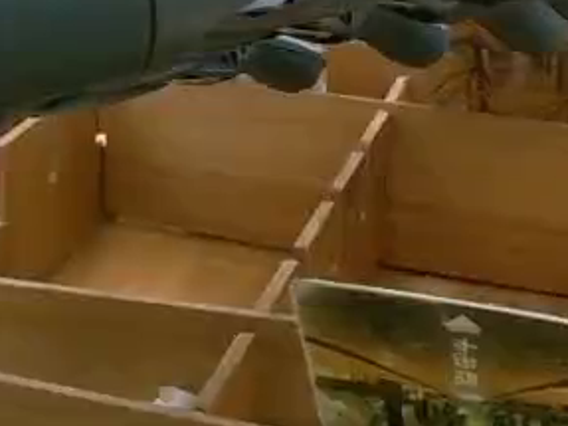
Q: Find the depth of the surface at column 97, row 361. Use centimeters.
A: The camera is 18.7 centimeters from the surface at column 97, row 361.
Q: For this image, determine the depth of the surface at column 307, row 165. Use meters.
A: It's about 0.262 meters away.
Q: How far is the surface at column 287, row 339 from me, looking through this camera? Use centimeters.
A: Maybe 17.0 centimeters.
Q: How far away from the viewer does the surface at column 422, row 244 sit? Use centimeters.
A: Its depth is about 25.2 centimeters.
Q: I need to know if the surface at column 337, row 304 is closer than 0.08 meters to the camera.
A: No.
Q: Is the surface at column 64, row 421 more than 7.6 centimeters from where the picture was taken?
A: Yes.
